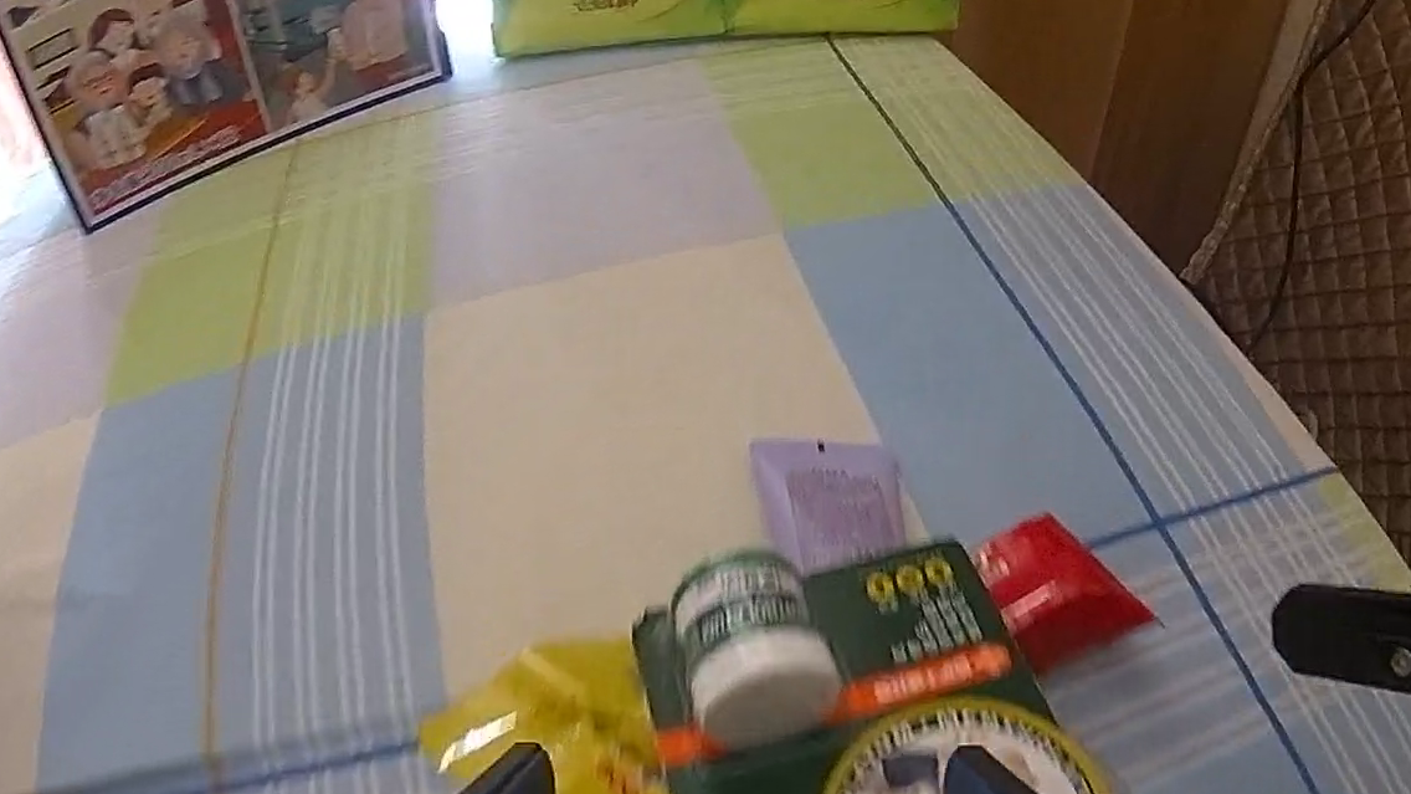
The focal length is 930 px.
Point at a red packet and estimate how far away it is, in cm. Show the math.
Pixel: (1062, 604)
Endpoints: (1028, 520), (1095, 648)
Apparent size = sqrt((1095 - 1028)^2 + (648 - 520)^2) = 144 px
Real size: about 3.9 cm
Depth = focal length * real size / apparent size = 930 * 3.9 / 144 = 25.2 cm
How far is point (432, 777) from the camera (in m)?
0.23
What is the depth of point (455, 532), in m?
0.27
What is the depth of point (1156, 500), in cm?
28.3
